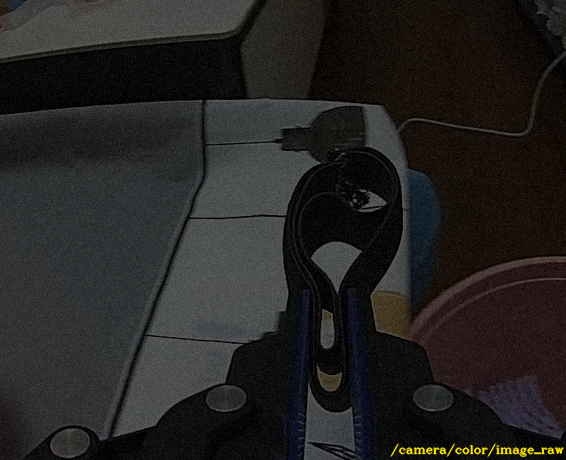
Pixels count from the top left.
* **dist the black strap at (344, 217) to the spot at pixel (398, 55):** 1.15 m.
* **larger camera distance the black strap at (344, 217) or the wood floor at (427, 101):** The wood floor.
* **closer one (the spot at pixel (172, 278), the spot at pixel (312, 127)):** The spot at pixel (172, 278).
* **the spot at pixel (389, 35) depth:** 1.27 m.
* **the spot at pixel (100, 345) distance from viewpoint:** 0.28 m.
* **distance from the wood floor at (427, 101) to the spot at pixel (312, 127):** 0.72 m.
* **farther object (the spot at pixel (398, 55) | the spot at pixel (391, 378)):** The spot at pixel (398, 55).
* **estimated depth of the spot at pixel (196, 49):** 0.36 m.
